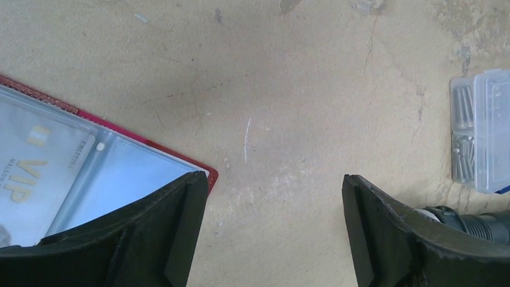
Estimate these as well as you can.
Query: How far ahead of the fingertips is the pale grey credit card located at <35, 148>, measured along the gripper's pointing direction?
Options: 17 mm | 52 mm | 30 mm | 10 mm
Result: 30 mm
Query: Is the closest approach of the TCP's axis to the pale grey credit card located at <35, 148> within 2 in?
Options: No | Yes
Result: No
